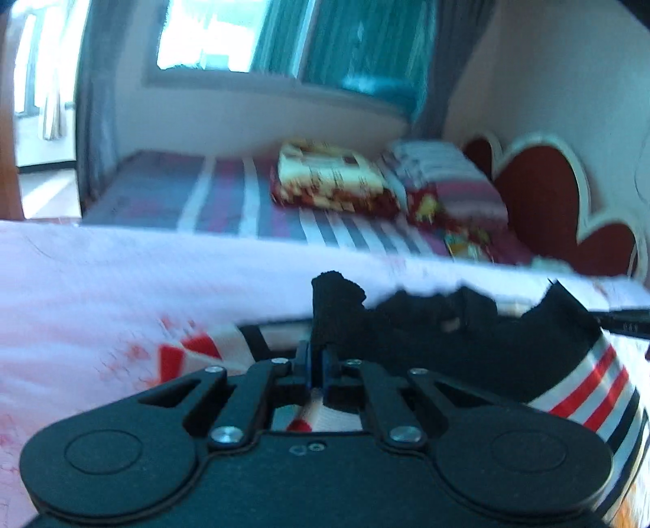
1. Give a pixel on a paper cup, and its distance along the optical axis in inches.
paper cup not found
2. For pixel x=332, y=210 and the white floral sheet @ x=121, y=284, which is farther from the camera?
pixel x=332, y=210
